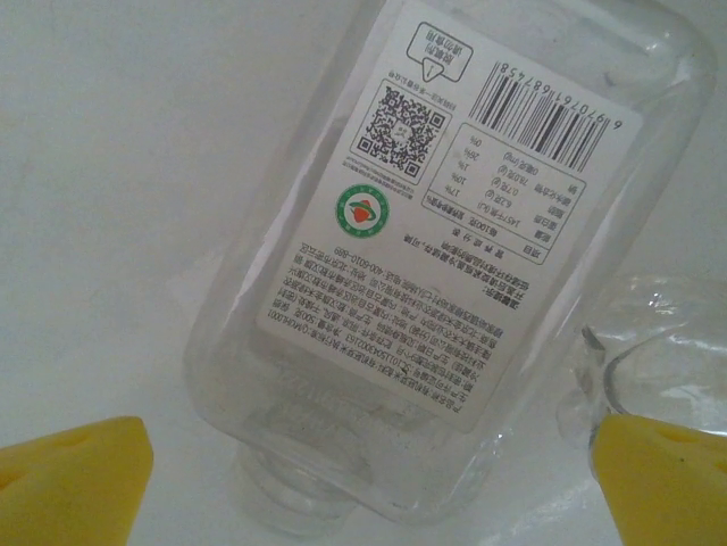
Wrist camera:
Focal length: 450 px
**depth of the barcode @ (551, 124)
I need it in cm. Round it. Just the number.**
10

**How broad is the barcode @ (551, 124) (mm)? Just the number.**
14

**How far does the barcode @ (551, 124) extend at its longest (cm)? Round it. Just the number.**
3

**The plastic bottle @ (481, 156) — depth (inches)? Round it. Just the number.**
4

